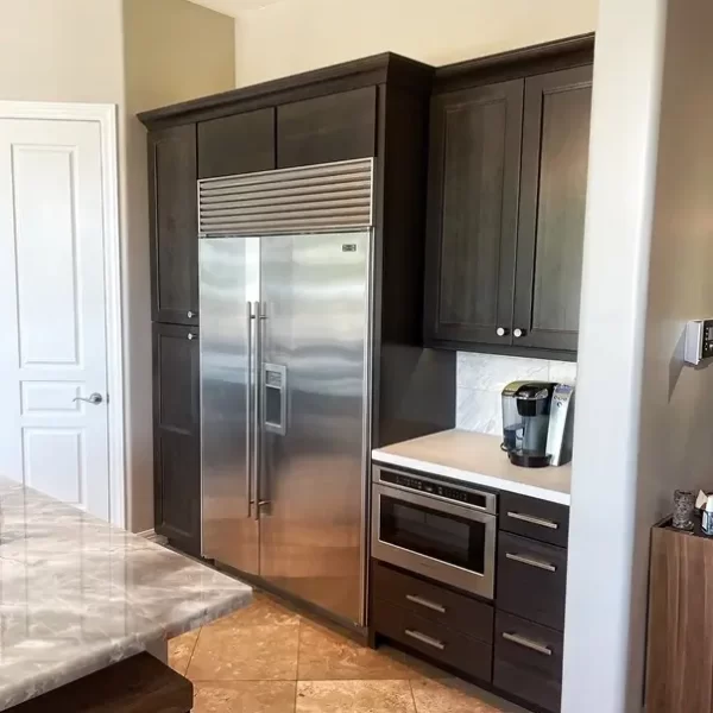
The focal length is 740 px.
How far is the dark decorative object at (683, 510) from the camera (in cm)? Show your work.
Opposite edges: (684, 491), (682, 530)
Physical span ≈ 11.7 cm
Apparent span = sqrt((684 - 682)^2 + (530 - 491)^2) = 39 px
Depth = focal length * physical span / apparent span = 740 * 11.7 / 39 = 222.0 cm
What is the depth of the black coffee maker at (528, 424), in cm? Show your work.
Opposite edges: (528, 381), (522, 467)
Physical span ≈ 32.5 cm
Apparent span = sqrt((528 - 522)^2 + (467 - 381)^2) = 86 px
Depth = focal length * physical span / apparent span = 740 * 32.5 / 86 = 279.7 cm
